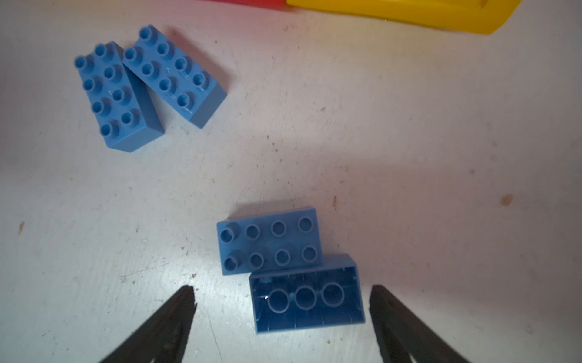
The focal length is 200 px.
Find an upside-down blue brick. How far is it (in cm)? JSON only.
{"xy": [306, 299], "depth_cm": 12.3}
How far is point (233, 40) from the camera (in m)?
0.156
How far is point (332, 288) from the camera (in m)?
0.123
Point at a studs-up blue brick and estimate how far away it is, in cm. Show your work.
Location: (269, 240)
Opposite edges: (219, 248), (319, 235)
Size in pixels = √((319 − 219)² + (248 − 235)²) = 101 px
Physical size ≈ 6.3 cm
Depth = focal length × physical size ÷ size in pixels = 200 × 6.3 ÷ 101 = 12.5 cm
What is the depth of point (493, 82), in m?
0.141
